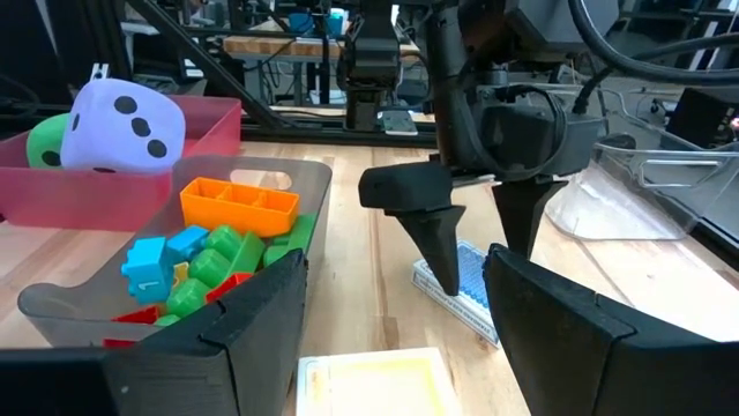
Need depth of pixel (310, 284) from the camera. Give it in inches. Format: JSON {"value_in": 12.0}
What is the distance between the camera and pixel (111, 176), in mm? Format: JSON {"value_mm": 330}
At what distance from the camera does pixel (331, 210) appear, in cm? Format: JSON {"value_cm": 42.4}
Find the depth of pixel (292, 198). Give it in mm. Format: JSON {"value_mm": 328}
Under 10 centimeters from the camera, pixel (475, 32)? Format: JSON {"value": false}
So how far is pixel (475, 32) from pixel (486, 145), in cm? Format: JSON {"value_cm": 7.1}
